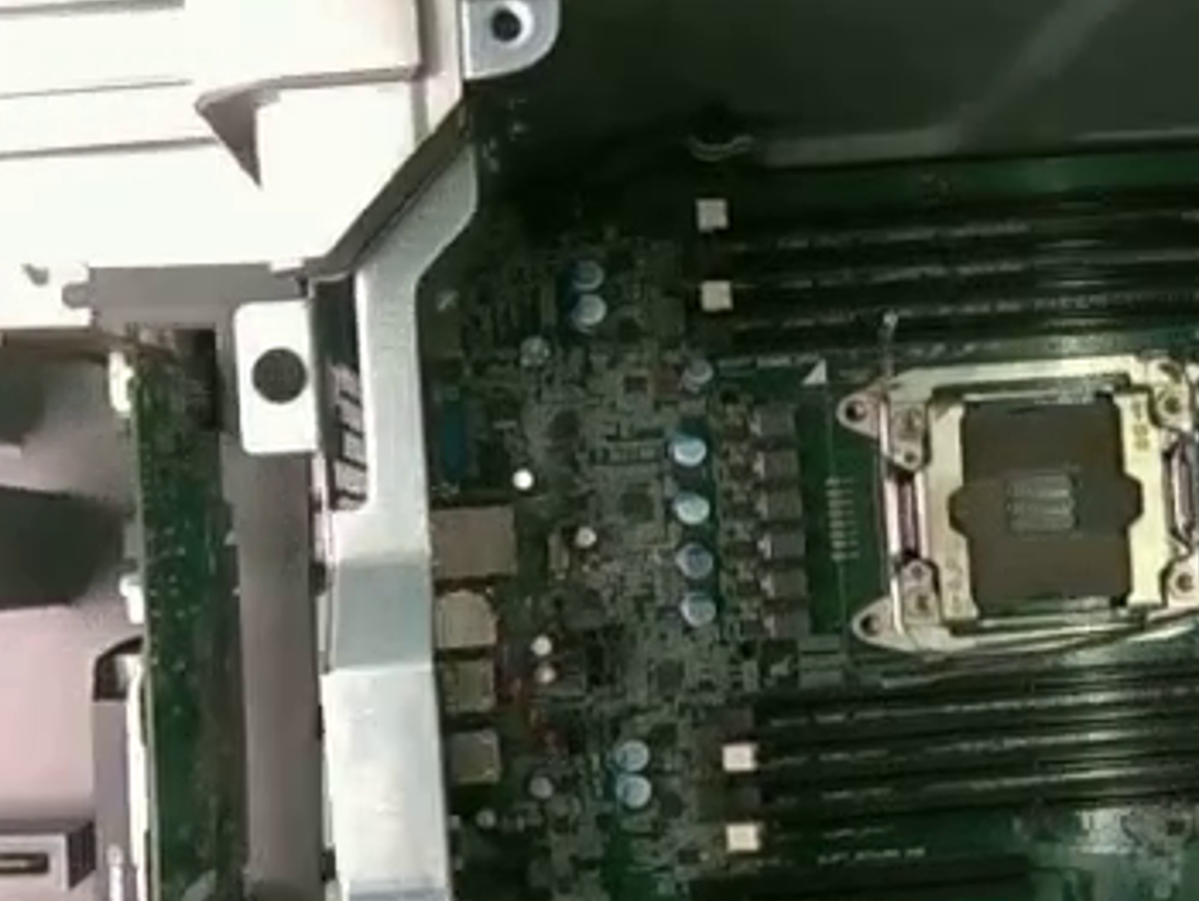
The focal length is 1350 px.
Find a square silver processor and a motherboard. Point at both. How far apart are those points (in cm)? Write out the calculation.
Square silver processor: at (1043, 515), depth ≈ 35.0 cm
Motherboard: at (1005, 601), depth ≈ 35.1 cm
Offset across the image ≈ 2.4 cm
Depth offset = 35.1 − 35.0 = 0.1 cm
Total distance = √(offset across the image² + depth offset²) = √(2.4² + 0.1²) = 2.4 cm
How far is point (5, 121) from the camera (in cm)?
36.6
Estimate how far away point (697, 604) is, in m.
0.347
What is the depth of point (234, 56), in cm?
20.3
